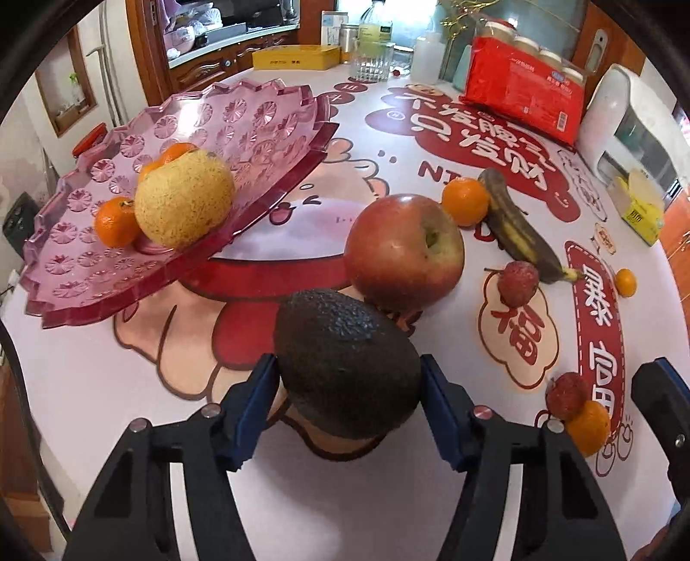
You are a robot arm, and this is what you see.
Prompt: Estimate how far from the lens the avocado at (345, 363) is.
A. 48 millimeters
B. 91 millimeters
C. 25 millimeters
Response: B

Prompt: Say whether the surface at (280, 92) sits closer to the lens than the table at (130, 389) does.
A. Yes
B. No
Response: B

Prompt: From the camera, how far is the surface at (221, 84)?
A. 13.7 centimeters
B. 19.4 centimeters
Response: B

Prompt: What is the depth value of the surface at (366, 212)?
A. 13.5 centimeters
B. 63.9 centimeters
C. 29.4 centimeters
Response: A

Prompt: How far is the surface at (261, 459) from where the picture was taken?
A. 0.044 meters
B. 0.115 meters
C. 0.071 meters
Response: B

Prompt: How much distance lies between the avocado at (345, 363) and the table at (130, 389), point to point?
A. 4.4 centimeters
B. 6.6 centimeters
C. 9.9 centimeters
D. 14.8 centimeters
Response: D

